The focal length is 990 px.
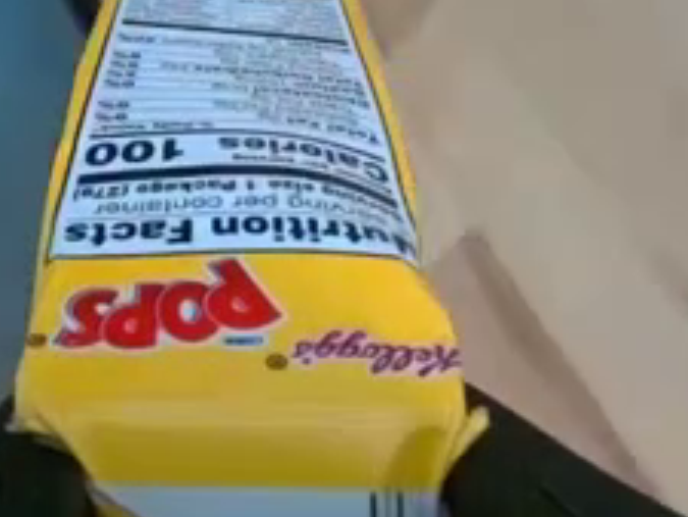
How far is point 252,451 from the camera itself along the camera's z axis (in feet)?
0.24

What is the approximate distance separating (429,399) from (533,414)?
0.27 metres

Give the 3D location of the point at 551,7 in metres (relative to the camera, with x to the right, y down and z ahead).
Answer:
(0.064, -0.080, 0.332)

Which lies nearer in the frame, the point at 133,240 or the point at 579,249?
the point at 133,240

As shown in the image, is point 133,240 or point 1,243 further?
point 1,243

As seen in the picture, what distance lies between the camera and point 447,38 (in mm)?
355

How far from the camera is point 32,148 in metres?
1.90

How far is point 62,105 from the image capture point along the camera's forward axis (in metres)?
1.82

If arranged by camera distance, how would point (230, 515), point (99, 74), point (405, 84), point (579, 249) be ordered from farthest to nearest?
point (405, 84), point (579, 249), point (99, 74), point (230, 515)

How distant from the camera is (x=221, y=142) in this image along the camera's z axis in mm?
104

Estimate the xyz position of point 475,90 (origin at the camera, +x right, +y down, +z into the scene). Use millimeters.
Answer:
(43, -57, 349)

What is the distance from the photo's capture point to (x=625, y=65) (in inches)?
12.52

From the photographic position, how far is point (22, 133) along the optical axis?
191.2 centimetres

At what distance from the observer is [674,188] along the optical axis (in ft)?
1.02

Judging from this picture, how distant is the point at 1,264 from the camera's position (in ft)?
6.46

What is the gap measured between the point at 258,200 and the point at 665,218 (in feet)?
0.78

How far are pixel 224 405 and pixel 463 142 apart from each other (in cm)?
28.7

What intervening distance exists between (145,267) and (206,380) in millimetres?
15

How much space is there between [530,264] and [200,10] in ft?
0.73

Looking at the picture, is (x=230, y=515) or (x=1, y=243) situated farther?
(x=1, y=243)

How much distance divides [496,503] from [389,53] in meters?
0.31

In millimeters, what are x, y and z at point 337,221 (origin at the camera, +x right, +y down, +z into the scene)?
(-1, -4, 96)

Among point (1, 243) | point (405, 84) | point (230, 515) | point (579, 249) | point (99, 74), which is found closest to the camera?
point (230, 515)
